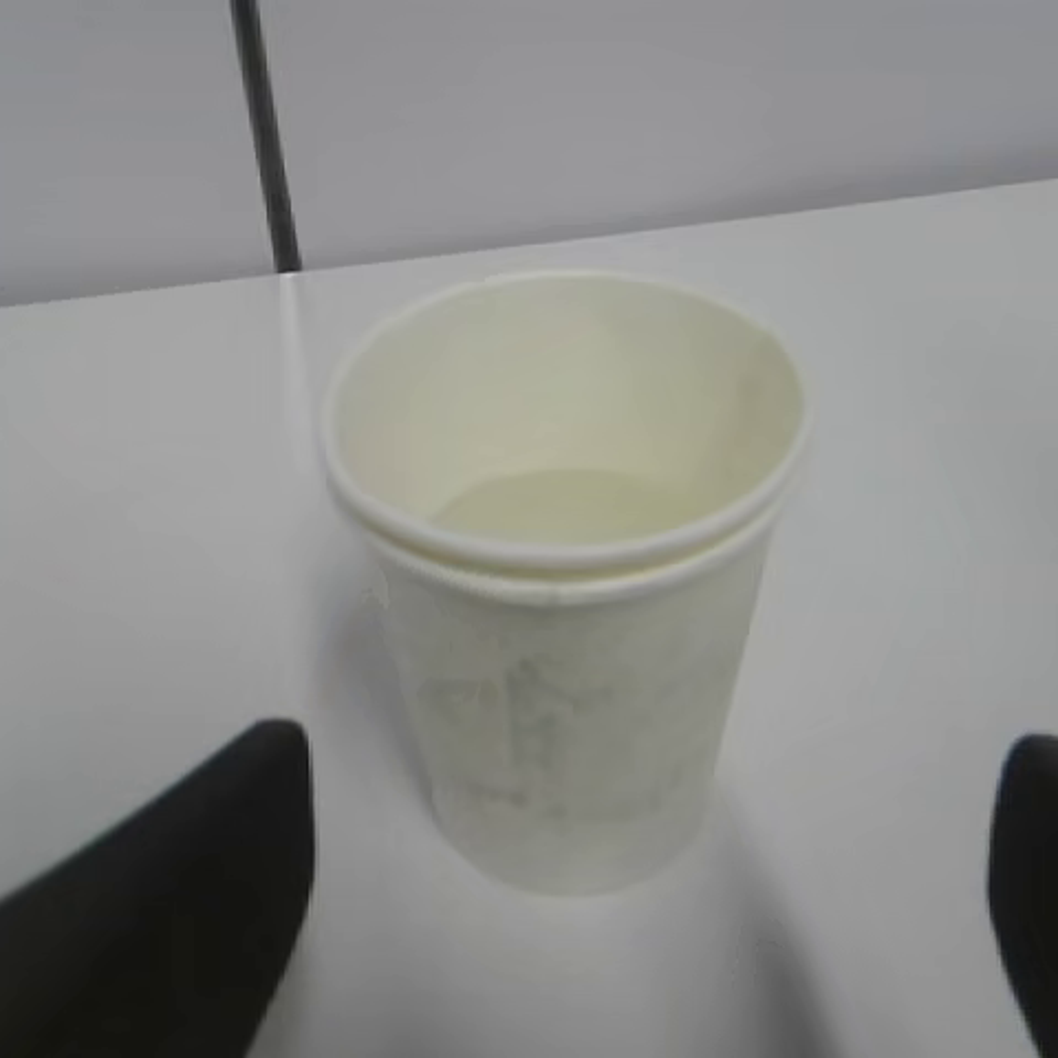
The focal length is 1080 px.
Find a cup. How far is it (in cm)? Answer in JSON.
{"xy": [563, 450], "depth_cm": 19.4}
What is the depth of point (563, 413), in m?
0.19
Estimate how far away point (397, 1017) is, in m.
0.16
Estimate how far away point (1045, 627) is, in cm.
23.7
